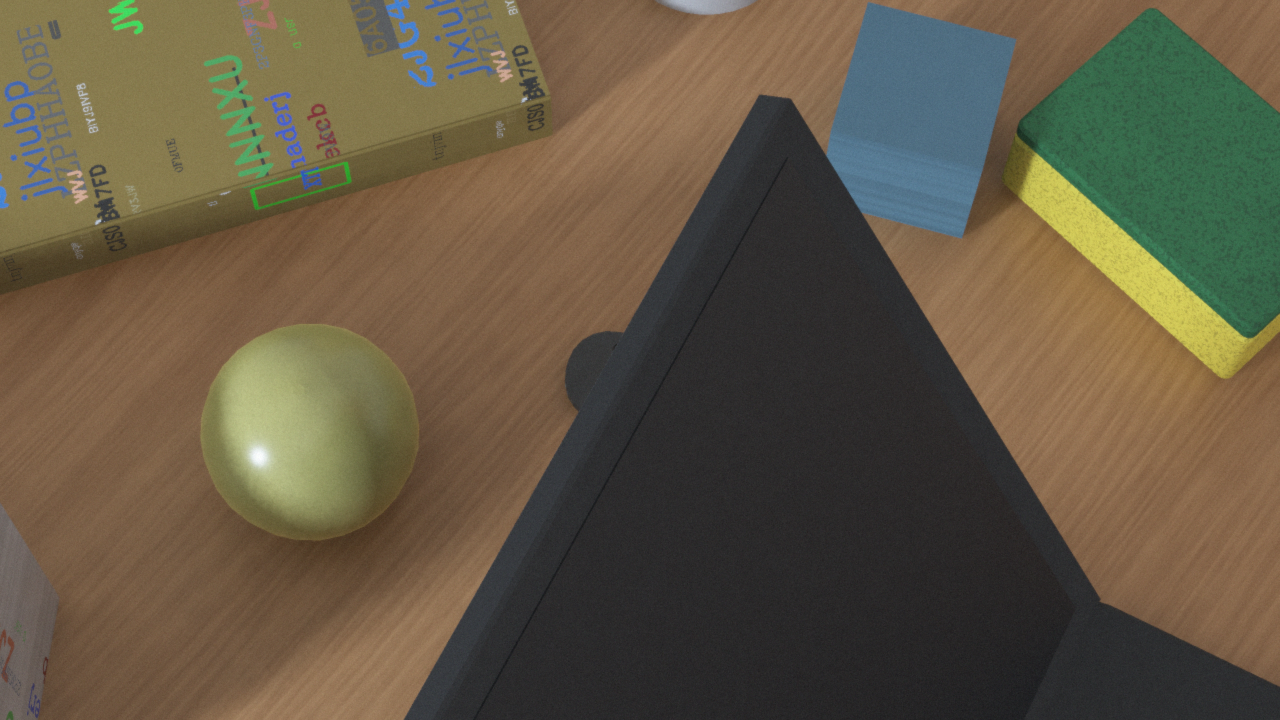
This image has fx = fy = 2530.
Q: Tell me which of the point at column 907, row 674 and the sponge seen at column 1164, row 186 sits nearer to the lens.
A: point at column 907, row 674
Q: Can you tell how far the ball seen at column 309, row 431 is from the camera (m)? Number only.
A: 0.636
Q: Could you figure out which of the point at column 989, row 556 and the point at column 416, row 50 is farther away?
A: point at column 416, row 50
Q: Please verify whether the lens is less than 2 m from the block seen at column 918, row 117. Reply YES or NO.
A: YES
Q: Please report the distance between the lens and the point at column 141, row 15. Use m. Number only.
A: 0.720
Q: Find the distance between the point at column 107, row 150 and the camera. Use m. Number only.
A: 0.703
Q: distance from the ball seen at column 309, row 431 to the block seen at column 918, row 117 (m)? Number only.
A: 0.187
